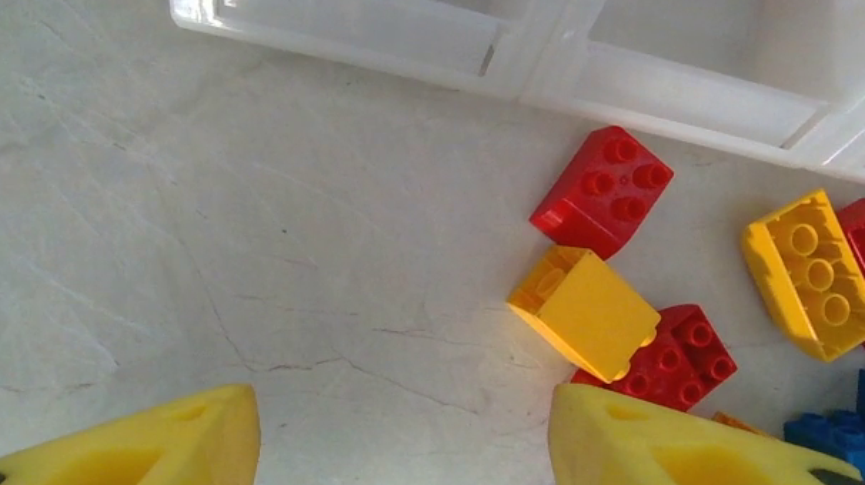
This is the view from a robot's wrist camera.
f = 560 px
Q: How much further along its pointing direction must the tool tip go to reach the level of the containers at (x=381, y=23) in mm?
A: 120
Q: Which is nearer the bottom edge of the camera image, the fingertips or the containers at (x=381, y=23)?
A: the fingertips
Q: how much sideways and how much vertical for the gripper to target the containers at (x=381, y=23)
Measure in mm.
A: left: 6 and up: 45
